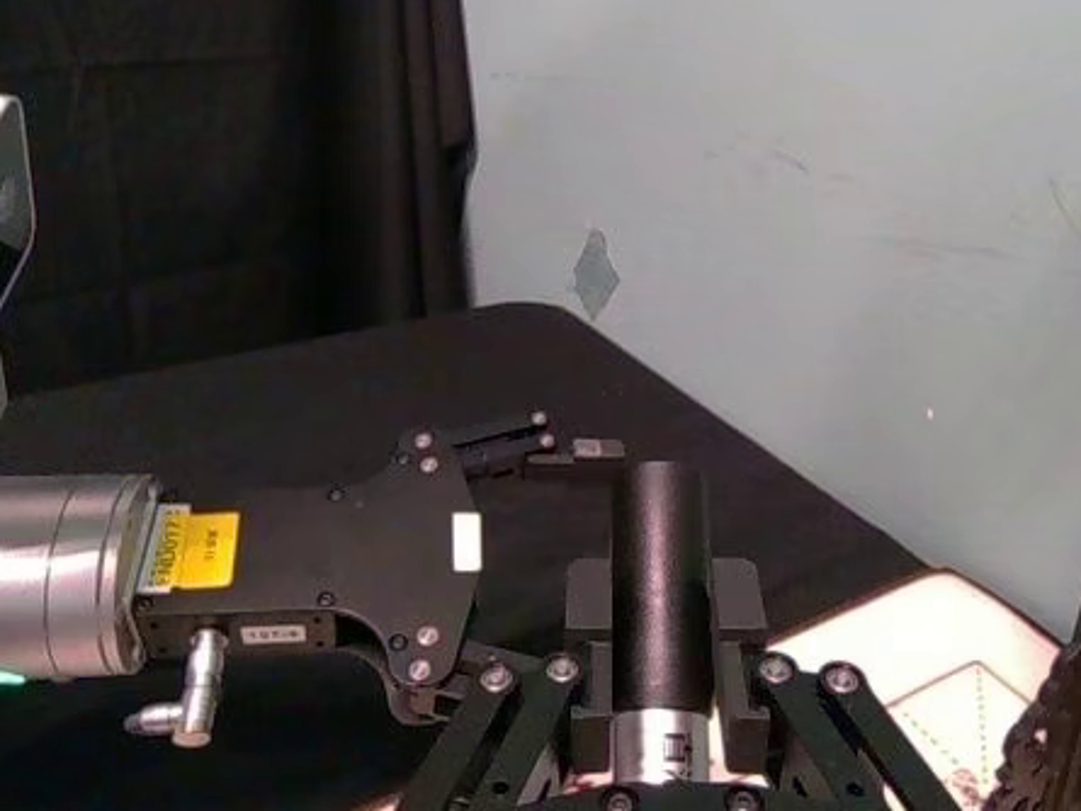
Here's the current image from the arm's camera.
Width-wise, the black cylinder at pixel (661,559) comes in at 16 mm.
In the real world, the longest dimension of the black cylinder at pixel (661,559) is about 41 mm.
